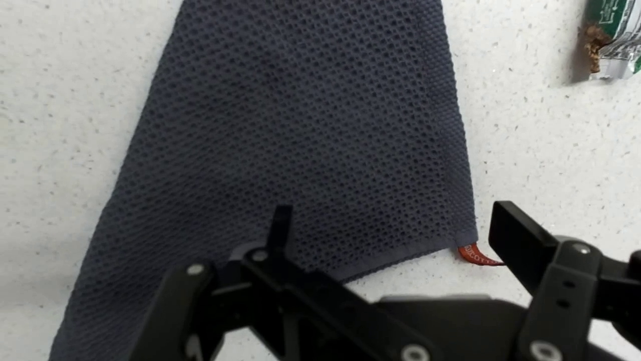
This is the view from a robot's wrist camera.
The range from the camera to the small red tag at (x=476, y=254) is 261 mm.
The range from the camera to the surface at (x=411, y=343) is 71 mm.
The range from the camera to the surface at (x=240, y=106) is 214 mm.
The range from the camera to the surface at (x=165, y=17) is 205 mm.
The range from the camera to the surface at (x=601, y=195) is 259 mm.
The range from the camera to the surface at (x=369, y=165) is 231 mm.
